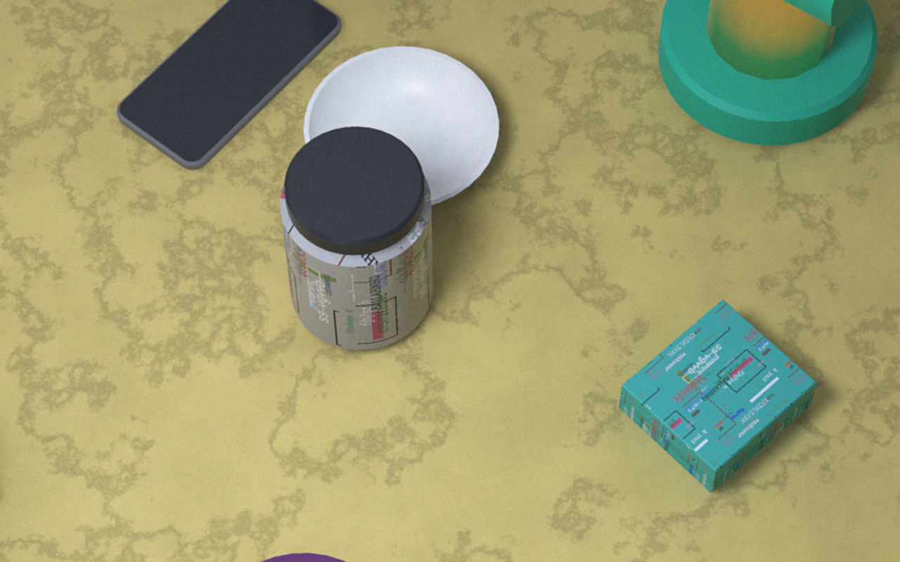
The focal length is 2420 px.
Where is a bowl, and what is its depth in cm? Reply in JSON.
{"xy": [413, 111], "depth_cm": 152.7}
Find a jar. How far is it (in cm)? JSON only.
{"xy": [358, 237], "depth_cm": 134.1}
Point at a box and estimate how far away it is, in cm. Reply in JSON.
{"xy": [716, 395], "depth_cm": 139.6}
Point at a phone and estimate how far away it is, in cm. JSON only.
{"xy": [226, 76], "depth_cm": 153.6}
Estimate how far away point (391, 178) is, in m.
1.36
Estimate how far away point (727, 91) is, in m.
1.50
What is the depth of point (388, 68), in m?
1.53
